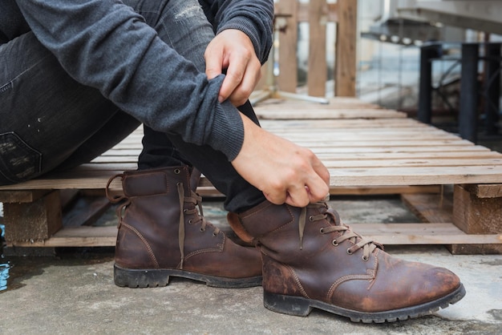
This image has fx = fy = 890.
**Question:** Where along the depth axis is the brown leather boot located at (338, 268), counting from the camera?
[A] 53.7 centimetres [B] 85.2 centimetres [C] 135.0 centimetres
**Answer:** [C] 135.0 centimetres

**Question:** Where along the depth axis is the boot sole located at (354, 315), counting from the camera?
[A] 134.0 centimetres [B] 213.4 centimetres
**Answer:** [A] 134.0 centimetres

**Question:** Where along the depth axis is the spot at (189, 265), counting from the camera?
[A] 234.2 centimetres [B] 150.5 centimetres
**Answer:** [B] 150.5 centimetres

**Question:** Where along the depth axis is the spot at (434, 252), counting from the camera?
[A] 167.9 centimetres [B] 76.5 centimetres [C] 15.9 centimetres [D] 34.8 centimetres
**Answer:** [A] 167.9 centimetres

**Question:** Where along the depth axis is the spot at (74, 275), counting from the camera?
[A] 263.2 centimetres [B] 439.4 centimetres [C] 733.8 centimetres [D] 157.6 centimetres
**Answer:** [D] 157.6 centimetres

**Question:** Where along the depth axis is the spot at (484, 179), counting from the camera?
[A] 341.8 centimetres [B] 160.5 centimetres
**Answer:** [B] 160.5 centimetres

